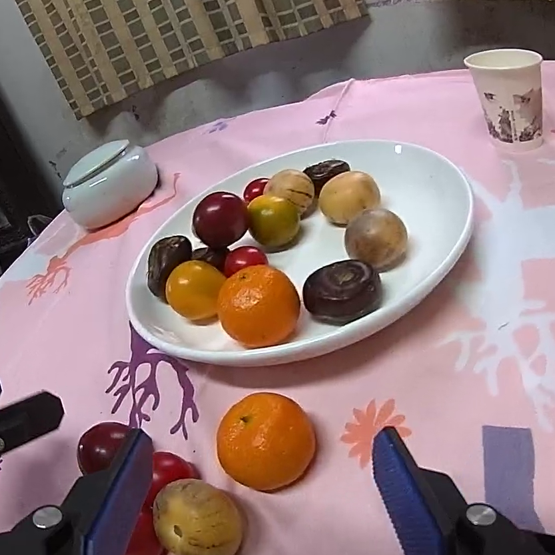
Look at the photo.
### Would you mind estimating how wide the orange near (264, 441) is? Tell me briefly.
Close to 4.3 centimeters.

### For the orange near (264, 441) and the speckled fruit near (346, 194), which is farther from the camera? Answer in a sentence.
It's the speckled fruit.

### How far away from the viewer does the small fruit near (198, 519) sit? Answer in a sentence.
It's about 14.9 centimeters away.

